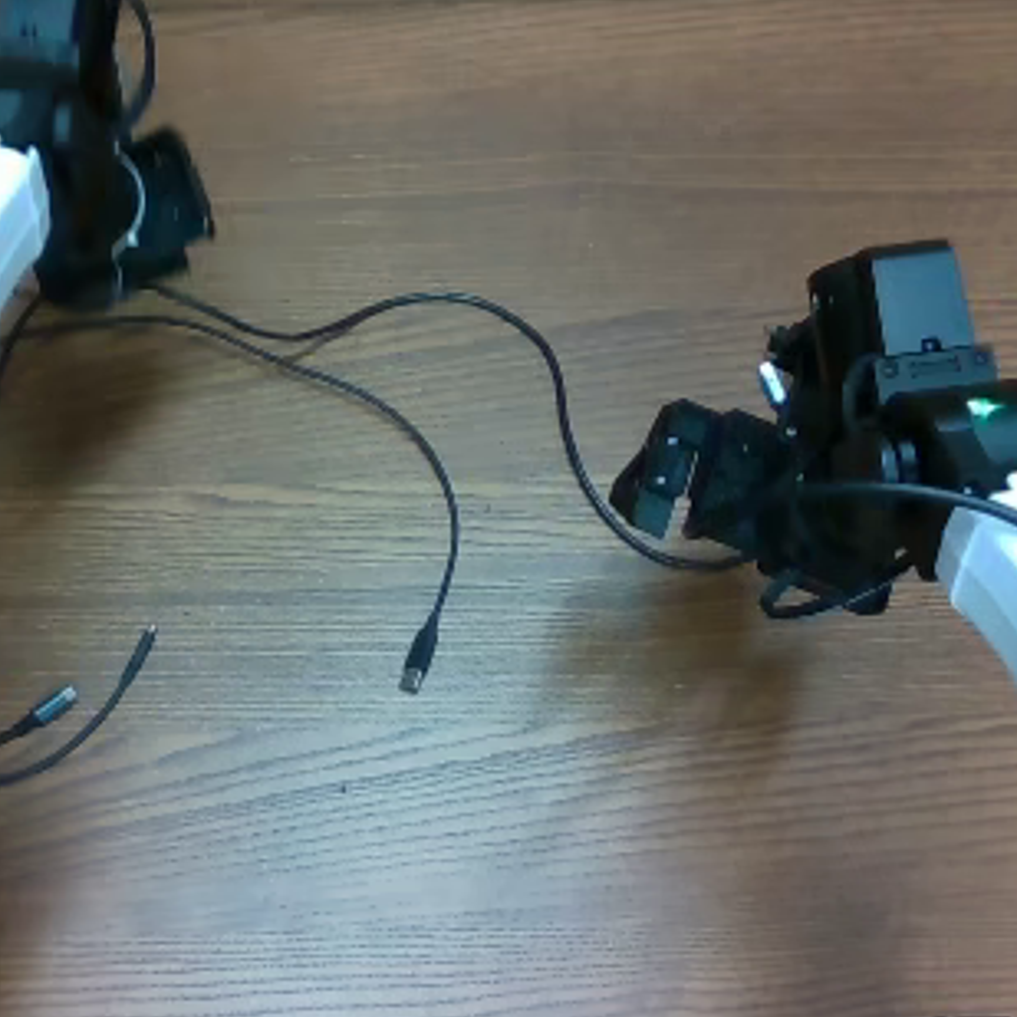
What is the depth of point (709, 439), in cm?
73.5
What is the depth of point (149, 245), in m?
0.79
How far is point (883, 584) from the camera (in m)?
0.77
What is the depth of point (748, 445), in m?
0.73
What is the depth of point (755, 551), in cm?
72.5
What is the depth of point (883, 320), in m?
0.62
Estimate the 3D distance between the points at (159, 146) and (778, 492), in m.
0.36
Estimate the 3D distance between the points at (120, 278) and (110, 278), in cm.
0.7
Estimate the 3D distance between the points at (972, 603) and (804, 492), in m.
0.14
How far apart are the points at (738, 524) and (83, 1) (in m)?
0.40
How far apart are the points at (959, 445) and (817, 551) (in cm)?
15.8
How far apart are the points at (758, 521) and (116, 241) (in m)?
0.35
